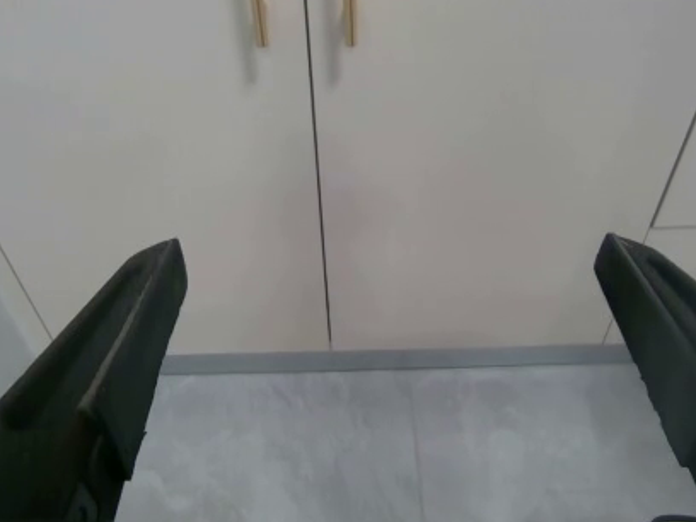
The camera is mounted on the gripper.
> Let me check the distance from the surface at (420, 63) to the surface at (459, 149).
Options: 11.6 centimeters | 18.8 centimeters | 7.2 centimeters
11.6 centimeters
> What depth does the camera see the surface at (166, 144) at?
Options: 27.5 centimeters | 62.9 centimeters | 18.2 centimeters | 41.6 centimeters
62.9 centimeters
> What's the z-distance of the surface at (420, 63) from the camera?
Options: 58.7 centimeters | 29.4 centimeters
58.7 centimeters
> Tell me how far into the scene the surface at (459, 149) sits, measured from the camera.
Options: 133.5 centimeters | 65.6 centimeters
65.6 centimeters
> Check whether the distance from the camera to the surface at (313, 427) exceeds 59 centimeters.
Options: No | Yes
Yes
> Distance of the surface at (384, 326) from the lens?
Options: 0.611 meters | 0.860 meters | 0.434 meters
0.860 meters
